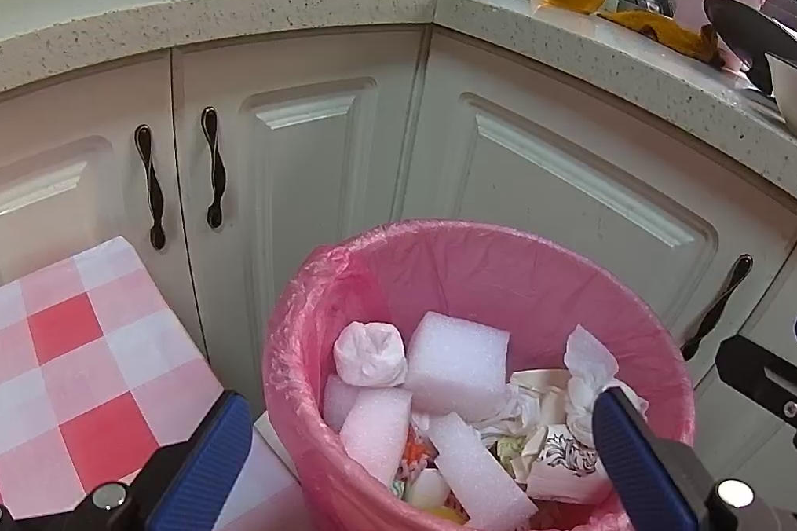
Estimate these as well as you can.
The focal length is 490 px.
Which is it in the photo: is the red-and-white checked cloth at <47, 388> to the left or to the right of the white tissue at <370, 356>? Left
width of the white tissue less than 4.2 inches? Yes
